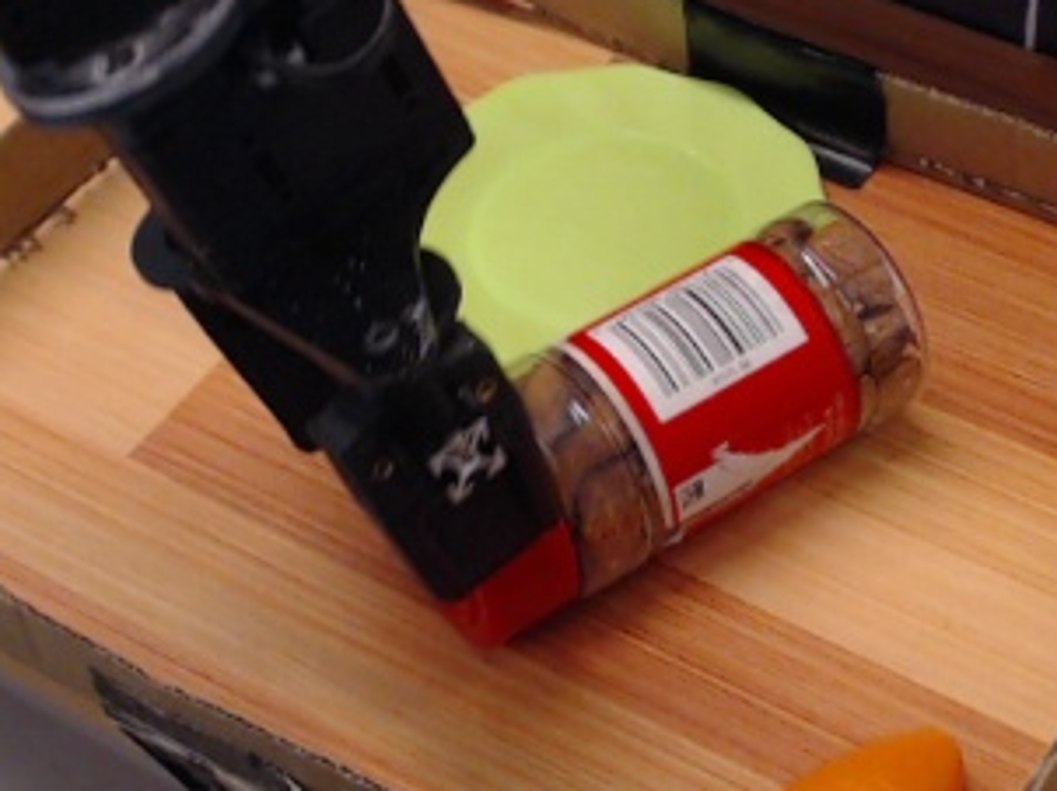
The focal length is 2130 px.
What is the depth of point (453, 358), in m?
0.33
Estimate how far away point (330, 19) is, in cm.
31.5
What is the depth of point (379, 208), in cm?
33.3
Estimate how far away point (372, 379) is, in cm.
30.5
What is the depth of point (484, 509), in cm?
34.7
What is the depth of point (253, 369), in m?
0.38
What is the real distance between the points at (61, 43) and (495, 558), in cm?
11.0
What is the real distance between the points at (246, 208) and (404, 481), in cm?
4.7
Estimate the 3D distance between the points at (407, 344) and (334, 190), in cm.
3.3
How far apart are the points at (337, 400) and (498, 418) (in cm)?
7.7
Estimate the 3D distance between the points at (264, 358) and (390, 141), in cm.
7.2
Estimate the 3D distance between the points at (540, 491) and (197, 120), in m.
0.09
